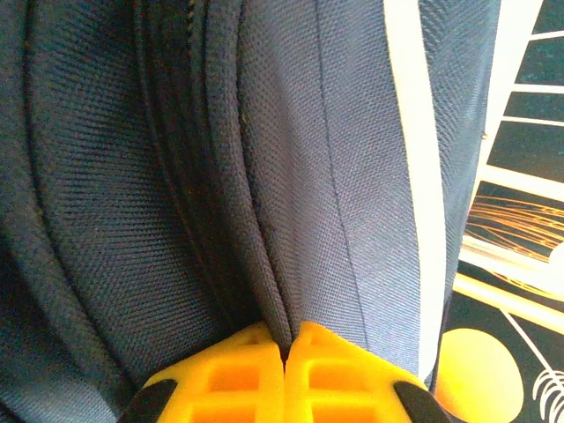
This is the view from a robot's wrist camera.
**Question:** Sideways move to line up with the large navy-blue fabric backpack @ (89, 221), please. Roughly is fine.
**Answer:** Around 4cm left.

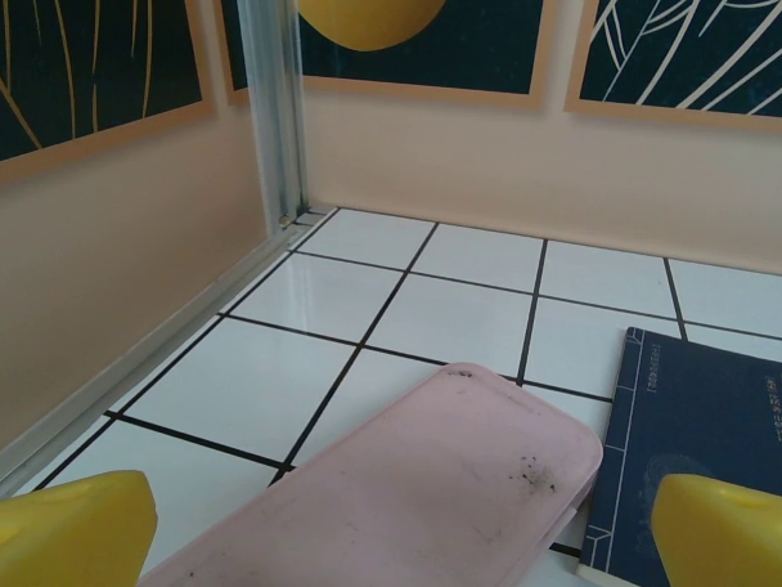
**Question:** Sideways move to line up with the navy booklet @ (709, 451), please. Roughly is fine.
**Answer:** Around 15cm right.

